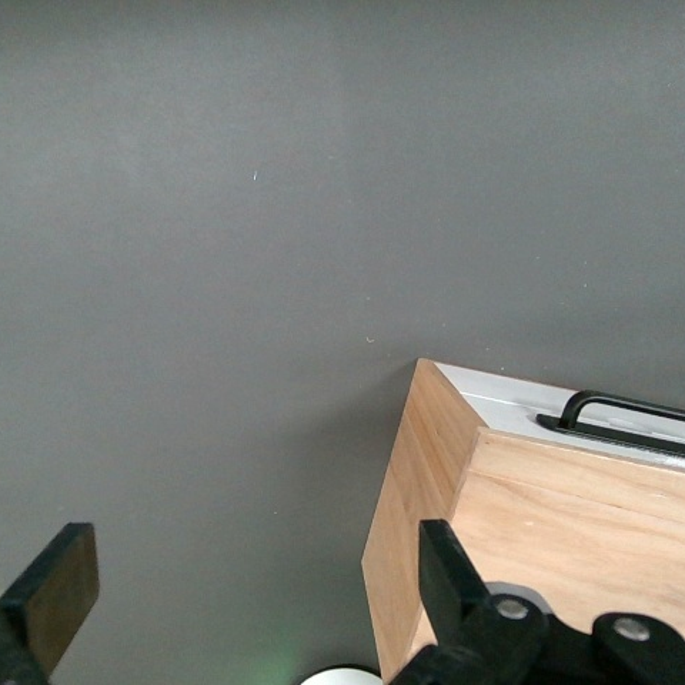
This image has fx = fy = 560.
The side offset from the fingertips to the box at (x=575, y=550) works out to 21.8 cm right.
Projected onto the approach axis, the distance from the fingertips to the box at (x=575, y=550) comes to 23.3 cm.
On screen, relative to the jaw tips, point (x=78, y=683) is lower.
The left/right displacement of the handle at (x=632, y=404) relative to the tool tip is 27.4 cm right.
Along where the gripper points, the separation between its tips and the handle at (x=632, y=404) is 26.4 cm.
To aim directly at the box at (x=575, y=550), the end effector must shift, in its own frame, down.
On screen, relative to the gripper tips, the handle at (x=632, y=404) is higher.
